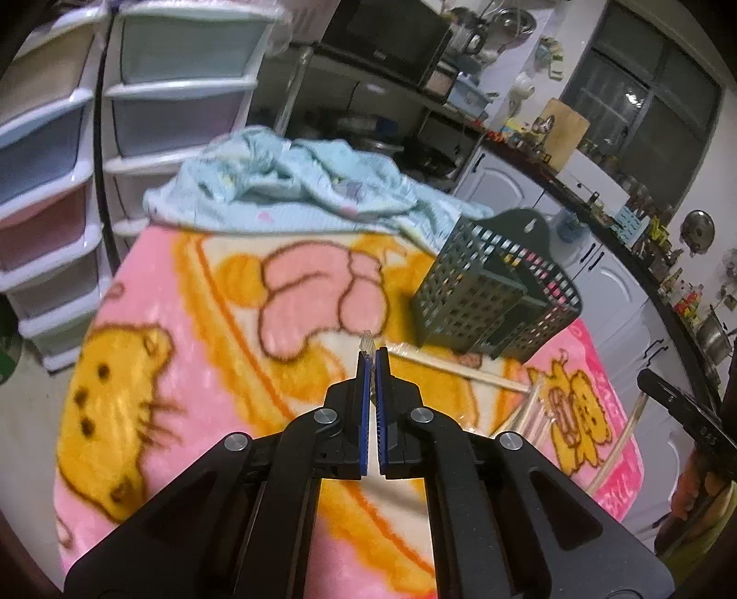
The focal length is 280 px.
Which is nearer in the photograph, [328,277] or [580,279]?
[328,277]

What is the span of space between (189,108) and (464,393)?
2.189 ft

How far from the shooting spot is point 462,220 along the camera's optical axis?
25.5cm

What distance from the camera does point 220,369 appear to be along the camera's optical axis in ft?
0.621

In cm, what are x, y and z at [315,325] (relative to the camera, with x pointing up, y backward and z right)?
(-2.8, -25.4, -4.7)

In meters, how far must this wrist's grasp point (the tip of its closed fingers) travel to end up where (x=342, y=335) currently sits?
0.130

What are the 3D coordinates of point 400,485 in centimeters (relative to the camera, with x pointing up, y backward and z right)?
(-14.4, -17.7, 2.5)

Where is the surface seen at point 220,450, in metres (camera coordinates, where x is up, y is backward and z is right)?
(-0.042, -0.061, -0.040)

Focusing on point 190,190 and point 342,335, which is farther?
point 190,190

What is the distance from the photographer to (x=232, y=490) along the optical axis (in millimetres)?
49

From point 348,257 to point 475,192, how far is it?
1.348 meters

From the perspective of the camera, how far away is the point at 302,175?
1.192ft

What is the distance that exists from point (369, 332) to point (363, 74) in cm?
64.3

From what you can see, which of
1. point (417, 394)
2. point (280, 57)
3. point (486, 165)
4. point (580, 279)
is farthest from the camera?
point (486, 165)

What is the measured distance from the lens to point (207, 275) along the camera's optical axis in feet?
0.789

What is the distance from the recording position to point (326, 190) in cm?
39.5

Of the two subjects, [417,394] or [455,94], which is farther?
[455,94]

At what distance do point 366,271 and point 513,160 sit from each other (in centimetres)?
133.5

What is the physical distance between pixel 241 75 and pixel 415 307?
23.00 inches

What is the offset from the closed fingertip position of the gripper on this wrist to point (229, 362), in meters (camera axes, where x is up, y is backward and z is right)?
(-0.018, -0.066, -0.106)

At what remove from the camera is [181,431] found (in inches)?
5.69

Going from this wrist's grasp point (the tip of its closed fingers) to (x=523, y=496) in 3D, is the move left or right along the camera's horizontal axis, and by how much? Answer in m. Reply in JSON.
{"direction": "right", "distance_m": 0.036}

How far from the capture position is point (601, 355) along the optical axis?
3.691ft

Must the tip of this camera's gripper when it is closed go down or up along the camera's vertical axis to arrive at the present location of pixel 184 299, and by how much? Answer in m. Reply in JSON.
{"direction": "up", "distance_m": 0.030}

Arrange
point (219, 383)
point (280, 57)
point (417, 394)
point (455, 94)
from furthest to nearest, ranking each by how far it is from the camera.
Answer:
point (455, 94) → point (280, 57) → point (219, 383) → point (417, 394)

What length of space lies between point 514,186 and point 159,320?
5.049ft

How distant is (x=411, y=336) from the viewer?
29.1 centimetres
